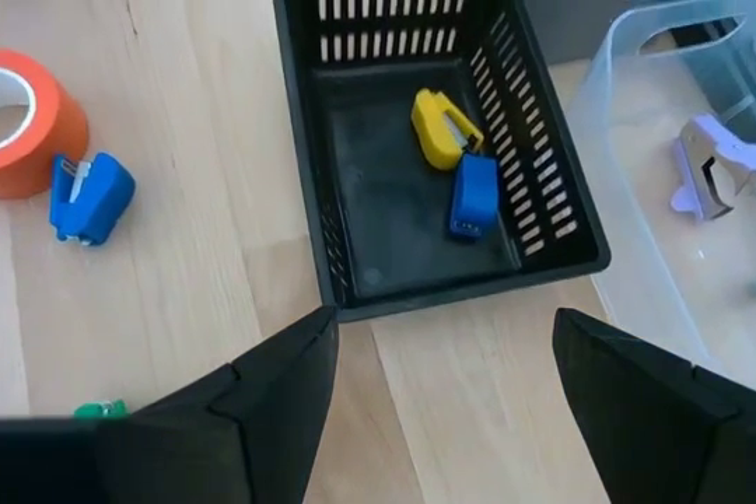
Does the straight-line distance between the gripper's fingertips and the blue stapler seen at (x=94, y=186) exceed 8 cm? yes
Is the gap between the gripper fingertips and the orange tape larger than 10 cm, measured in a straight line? yes
